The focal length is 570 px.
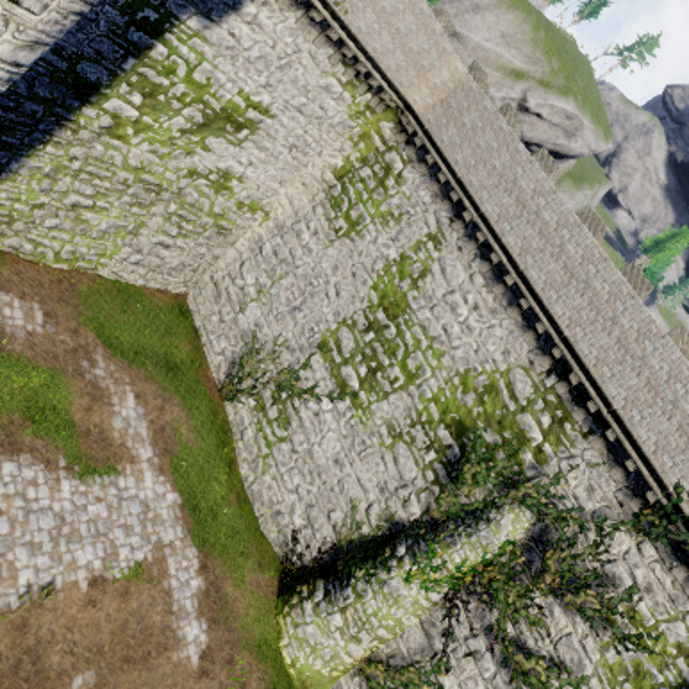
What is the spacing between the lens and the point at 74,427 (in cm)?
1894

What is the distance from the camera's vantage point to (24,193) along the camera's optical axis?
1873 cm

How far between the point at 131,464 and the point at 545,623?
13.6 m

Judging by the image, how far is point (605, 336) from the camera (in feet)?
56.7

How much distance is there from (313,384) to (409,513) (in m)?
6.11

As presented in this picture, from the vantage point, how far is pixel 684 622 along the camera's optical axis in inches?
628

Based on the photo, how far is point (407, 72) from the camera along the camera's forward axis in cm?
2039

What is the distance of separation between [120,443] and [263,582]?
680 cm

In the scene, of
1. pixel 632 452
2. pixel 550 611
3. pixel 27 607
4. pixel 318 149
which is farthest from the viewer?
pixel 318 149

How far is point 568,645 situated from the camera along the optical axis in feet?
57.3

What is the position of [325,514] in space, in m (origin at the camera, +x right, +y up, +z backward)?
(-0.52, -6.10, -22.15)

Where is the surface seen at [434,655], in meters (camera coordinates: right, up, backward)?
(3.05, -9.87, -19.49)

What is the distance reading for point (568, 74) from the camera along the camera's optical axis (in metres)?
58.2

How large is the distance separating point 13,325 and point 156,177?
6586 mm

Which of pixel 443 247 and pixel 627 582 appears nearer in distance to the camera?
pixel 627 582

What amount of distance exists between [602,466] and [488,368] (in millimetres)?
4757

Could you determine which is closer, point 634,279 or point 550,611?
point 550,611

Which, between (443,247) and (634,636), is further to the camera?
(443,247)

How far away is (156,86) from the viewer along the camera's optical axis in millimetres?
17812

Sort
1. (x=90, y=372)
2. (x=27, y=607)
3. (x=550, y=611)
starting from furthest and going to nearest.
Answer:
1. (x=90, y=372)
2. (x=550, y=611)
3. (x=27, y=607)

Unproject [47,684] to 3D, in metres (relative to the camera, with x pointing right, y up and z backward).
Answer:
(-6.70, -7.71, -15.35)

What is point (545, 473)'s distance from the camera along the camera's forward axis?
1795 cm

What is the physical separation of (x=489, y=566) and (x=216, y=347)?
14207 mm
